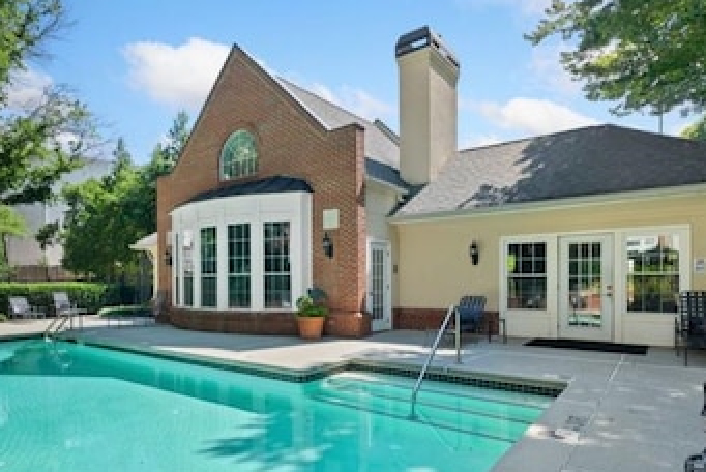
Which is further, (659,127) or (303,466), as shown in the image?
(659,127)

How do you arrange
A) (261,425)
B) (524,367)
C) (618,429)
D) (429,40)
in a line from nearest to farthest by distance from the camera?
(618,429), (261,425), (524,367), (429,40)

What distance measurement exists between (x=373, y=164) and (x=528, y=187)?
415cm

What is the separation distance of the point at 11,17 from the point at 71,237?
1261 centimetres

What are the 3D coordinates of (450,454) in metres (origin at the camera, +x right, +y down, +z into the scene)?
(1.03, 2.39, 5.26)

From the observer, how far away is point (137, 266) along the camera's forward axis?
25423 mm

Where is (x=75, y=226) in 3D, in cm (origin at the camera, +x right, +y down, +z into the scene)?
(-1439, -38, 2473)

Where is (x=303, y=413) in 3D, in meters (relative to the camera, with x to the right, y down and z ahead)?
(-0.71, 2.47, 6.61)

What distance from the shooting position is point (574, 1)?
11903 mm

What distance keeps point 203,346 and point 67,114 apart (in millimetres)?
14655

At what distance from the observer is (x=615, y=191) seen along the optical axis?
33.8 feet

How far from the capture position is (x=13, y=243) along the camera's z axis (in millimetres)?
31707

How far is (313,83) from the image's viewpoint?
17545 millimetres

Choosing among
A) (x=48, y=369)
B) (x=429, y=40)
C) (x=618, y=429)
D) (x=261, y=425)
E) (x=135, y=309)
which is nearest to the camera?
(x=618, y=429)

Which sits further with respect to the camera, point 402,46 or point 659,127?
point 659,127

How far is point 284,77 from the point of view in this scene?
1470cm

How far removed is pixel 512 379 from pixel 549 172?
6.36 meters

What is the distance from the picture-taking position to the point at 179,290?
14123mm

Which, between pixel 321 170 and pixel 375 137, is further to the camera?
pixel 375 137

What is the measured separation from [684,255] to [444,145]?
7.07m

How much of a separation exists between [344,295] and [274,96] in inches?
227

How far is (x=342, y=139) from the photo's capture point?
39.8 feet

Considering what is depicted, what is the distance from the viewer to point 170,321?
14.8 metres
